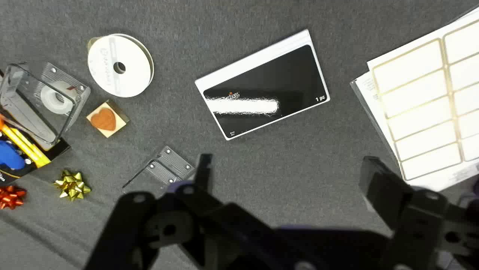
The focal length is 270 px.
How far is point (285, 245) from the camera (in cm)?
7.7
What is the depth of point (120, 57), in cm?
43.4
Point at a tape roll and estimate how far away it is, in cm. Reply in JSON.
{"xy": [120, 60], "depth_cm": 43.6}
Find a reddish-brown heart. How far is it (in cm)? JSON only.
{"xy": [103, 121], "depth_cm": 48.7}
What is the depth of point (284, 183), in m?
0.578
